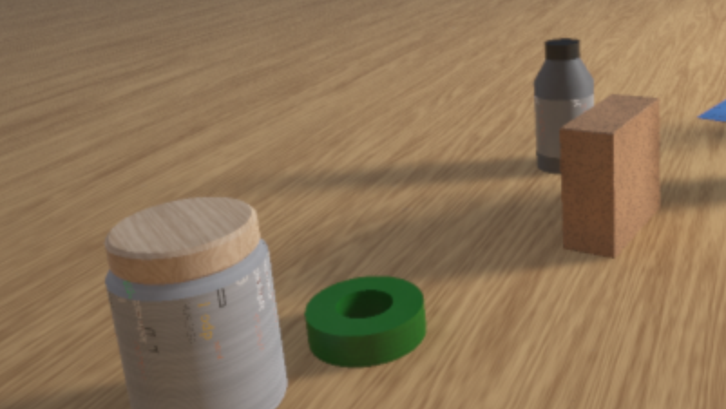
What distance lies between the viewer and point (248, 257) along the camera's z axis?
1.229ft

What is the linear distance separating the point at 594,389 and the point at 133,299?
0.711 feet

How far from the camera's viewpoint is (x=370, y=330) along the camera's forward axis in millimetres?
428

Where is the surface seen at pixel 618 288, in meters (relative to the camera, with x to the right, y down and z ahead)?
(0.154, 0.051, 0.472)

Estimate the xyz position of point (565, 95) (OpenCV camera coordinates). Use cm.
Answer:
(16.6, -8.9, 62.9)

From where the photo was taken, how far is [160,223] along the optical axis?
383 millimetres

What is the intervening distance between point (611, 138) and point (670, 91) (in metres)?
0.440

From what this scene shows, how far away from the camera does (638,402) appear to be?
14.72 inches

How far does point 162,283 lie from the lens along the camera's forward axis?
14.00 inches

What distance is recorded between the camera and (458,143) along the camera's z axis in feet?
2.502

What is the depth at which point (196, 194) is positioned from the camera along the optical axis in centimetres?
70.7

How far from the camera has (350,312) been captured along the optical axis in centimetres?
47.1

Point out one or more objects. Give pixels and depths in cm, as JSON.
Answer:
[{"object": "jar", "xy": [196, 321], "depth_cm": 36.0}, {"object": "box", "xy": [609, 174], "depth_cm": 48.7}]
